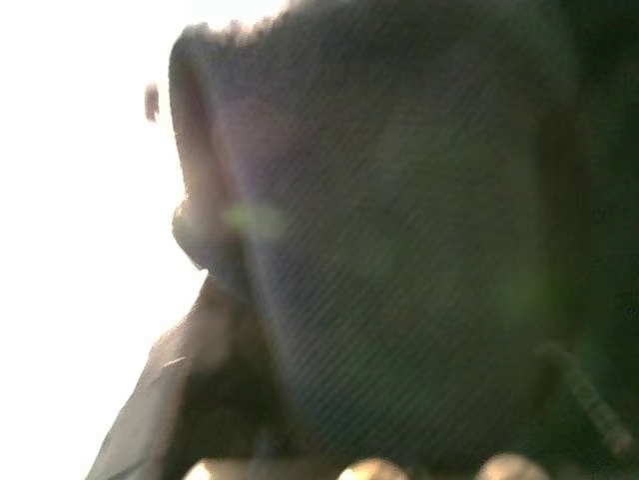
**What is the distance between the camera and the surface at (286,326)?**
53 mm

**camera to the surface at (414,410) distance pls**
52 mm

**distance from camera to the surface at (184,330)?**
58 mm

**depth from camera for the surface at (409,329)**
50 mm

**Estimate the camera's range to the surface at (238,84).**
51 mm

**What is the distance between the camera and the surface at (298,113)?**
50 mm

